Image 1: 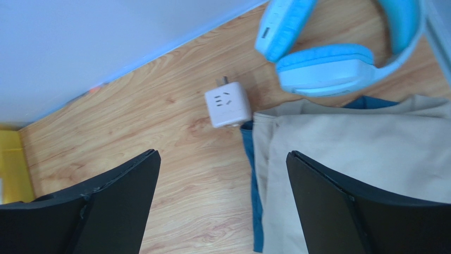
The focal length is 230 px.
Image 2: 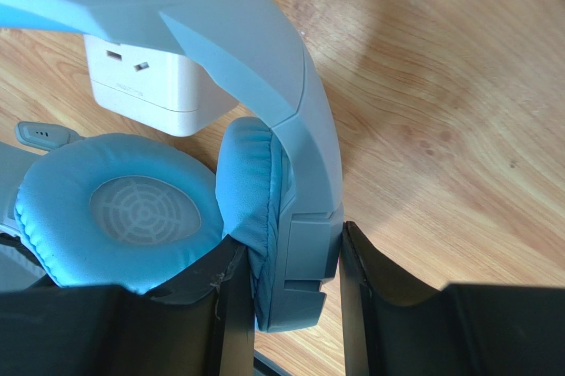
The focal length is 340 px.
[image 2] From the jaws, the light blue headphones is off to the left as seen in the photo.
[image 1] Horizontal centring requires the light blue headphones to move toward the left.
